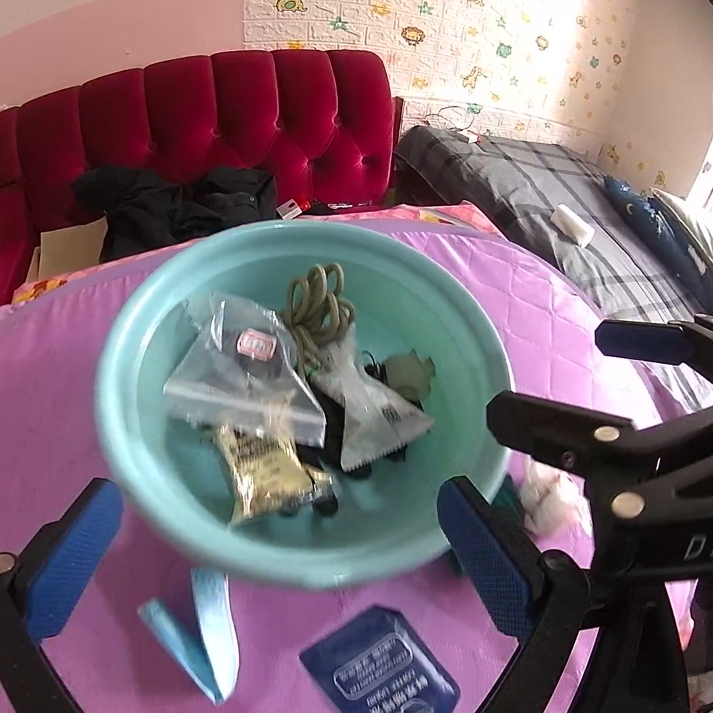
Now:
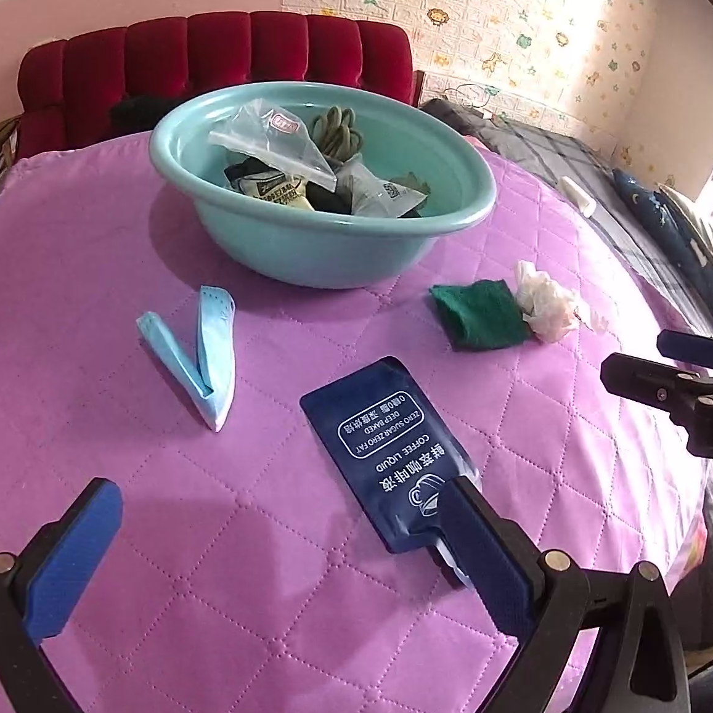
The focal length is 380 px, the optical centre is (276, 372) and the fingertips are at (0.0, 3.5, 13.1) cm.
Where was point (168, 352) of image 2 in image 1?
[174, 654]
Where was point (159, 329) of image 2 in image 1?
[161, 625]
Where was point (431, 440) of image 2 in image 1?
[417, 674]
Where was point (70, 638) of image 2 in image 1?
out of view
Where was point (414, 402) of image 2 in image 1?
[404, 643]
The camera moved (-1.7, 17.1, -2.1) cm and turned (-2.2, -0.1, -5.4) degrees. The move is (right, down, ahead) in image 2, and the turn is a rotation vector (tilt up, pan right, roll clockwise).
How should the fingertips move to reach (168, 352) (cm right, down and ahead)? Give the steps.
Same point in image 1: (174, 654)
Lens distortion: too large to triangulate
Estimated depth ≈ 20.7 cm
Right of the camera ≈ -6.1 cm
Down from the camera ≈ -1.1 cm
Offset = (right, down, depth) − fingertips = (-6.1, -1.1, 20.7) − (0.0, 3.5, 13.1) = (-6.1, -4.6, 7.6) cm
Between the fingers? no
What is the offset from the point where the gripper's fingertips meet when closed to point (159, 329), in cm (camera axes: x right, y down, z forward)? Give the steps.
Same point in image 1: (161, 625)
Lens distortion: too large to triangulate
Estimated depth ≈ 21.6 cm
Right of the camera ≈ -6.9 cm
Down from the camera ≈ -2.5 cm
Offset = (right, down, depth) − fingertips = (-6.9, -2.5, 21.6) − (0.0, 3.5, 13.1) = (-6.9, -6.0, 8.5) cm
Between the fingers? no
